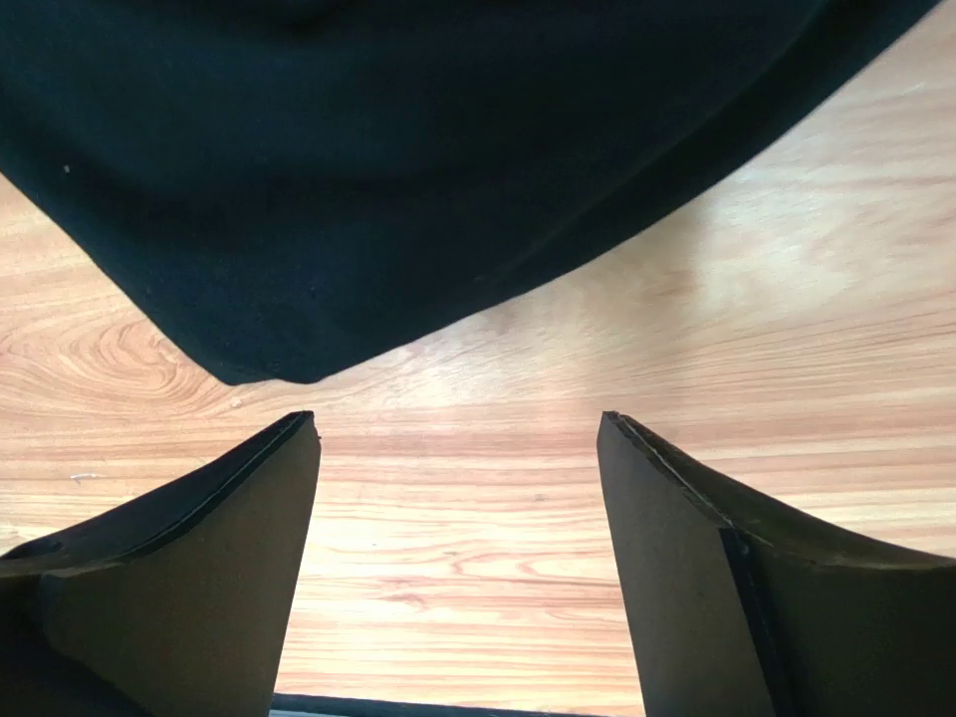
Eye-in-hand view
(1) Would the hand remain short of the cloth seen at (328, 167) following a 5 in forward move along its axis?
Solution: No
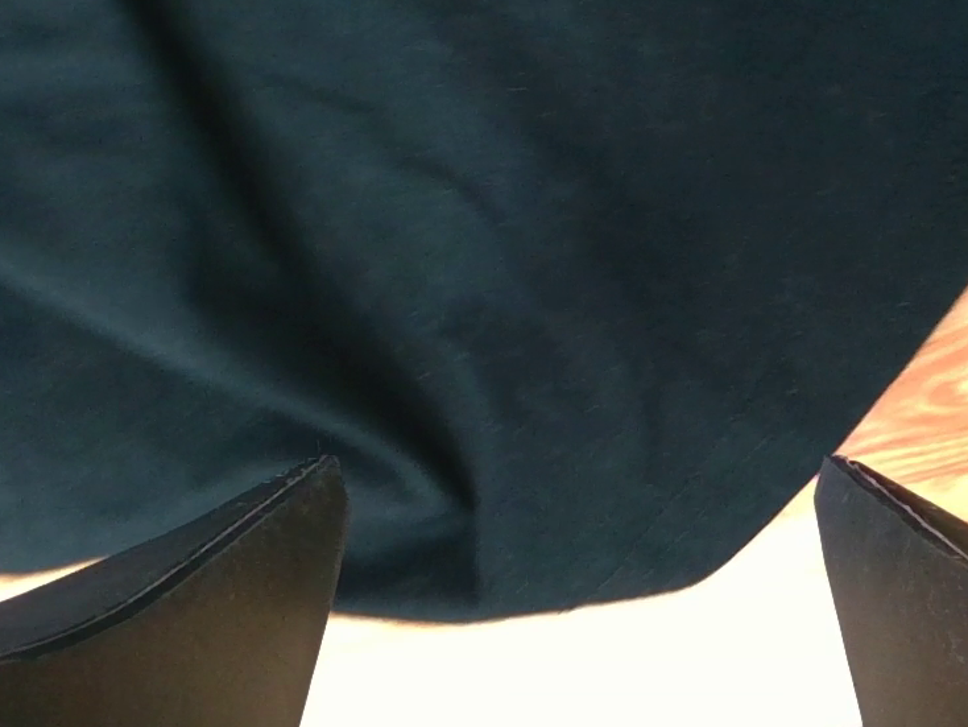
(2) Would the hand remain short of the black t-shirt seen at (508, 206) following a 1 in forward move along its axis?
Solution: Yes
